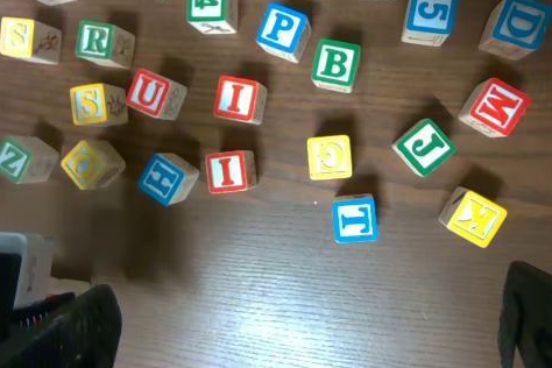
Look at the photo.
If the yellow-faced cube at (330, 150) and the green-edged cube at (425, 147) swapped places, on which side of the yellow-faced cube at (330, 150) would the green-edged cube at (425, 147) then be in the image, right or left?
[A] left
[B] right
A
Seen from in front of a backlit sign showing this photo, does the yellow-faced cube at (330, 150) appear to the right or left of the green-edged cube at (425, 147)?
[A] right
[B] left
B
